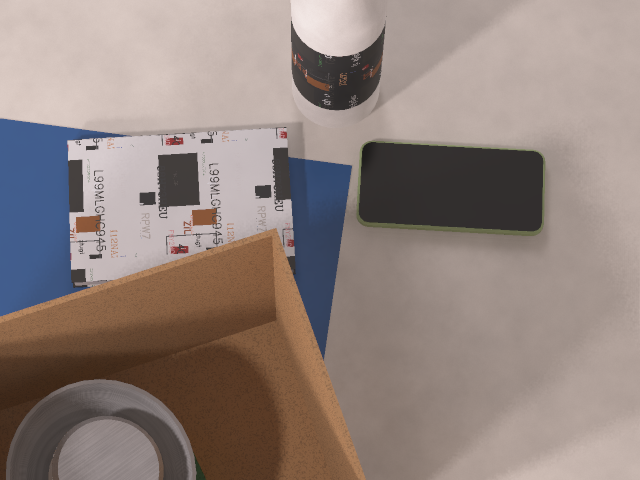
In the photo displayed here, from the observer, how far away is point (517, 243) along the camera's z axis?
1631mm

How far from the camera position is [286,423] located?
1.576 metres

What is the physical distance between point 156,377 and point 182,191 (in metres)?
0.160

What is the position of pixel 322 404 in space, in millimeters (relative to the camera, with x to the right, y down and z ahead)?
(2, 122, 1433)

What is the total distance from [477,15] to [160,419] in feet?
1.550

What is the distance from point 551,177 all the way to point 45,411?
1.579 ft

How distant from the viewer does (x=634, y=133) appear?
5.461 ft

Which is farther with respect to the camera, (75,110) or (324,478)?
(75,110)

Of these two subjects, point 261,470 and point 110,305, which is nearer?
point 110,305

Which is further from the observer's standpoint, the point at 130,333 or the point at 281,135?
the point at 281,135

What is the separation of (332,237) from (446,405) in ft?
0.567

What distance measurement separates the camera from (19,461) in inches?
57.55

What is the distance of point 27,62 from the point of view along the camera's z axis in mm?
1682

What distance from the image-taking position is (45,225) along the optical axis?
1.633 m

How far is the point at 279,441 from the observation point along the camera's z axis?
5.154ft

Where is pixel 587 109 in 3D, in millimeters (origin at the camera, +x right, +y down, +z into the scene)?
(232, -113, 1671)

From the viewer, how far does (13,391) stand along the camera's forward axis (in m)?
1.541
